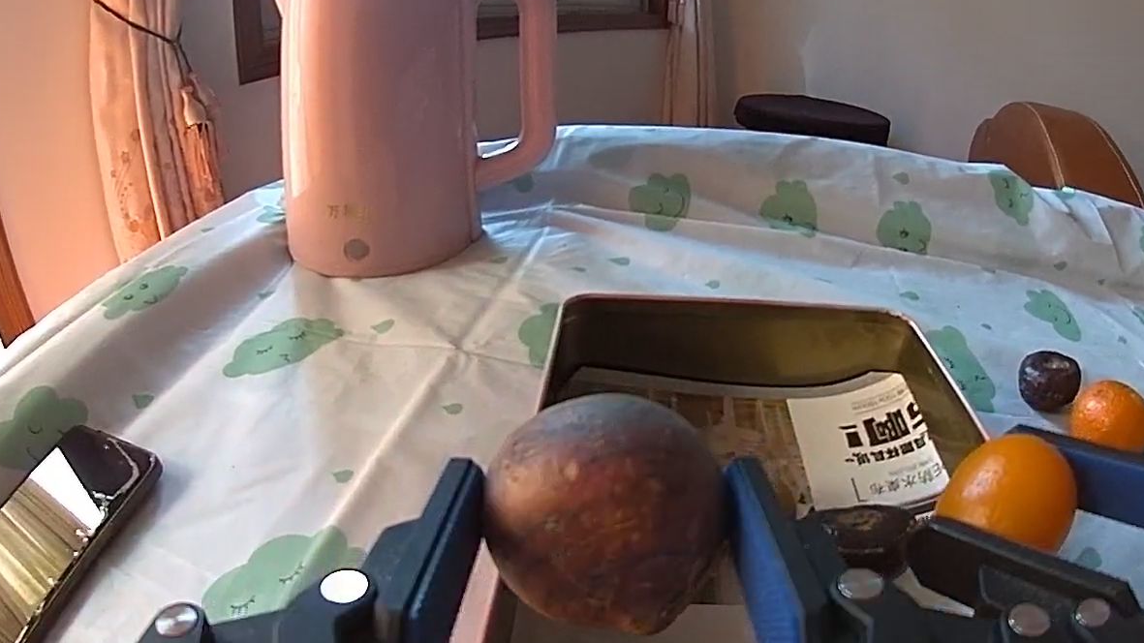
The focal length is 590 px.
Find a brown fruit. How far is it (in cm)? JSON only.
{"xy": [606, 522], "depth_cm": 9.6}
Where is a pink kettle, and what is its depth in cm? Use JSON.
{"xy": [380, 146], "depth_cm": 33.0}
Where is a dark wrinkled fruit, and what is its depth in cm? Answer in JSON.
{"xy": [1047, 378], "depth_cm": 23.7}
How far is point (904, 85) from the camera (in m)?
2.142
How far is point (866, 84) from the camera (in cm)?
222.6
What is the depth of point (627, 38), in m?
1.982
